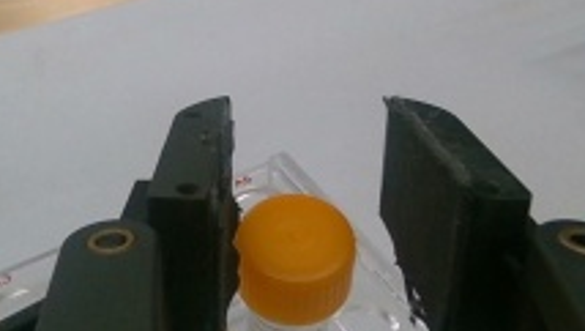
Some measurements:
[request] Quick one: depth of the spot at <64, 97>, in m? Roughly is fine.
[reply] Approximately 0.32 metres.
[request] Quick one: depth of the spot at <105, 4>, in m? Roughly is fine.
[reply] Approximately 0.43 metres.
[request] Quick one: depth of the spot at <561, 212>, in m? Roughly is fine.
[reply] Approximately 0.28 metres.
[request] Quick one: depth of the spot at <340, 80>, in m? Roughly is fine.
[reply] Approximately 0.34 metres.
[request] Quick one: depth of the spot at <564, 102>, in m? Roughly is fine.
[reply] Approximately 0.33 metres.
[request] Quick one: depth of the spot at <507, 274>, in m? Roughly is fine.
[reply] Approximately 0.08 metres.
